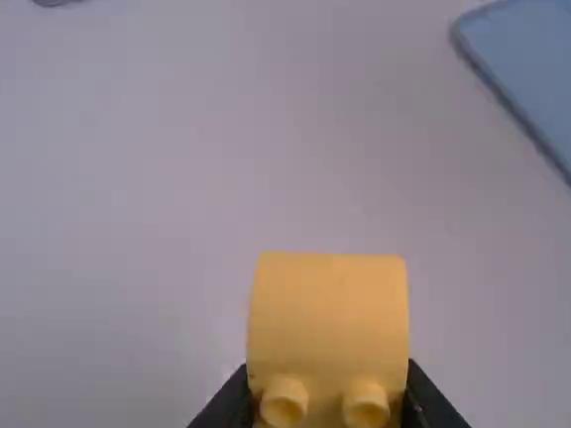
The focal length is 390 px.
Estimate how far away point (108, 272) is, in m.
0.254
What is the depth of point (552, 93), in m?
0.491
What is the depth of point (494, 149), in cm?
42.3
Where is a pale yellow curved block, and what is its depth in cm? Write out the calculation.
Position in the image: (327, 344)
Opposite edges: (247, 364), (406, 364)
Size in the image = 406 - 247 = 159 px
Physical size ≈ 3.4 cm
Distance = focal length × physical size / size in the image = 390 × 3.4 / 159 = 8.3 cm
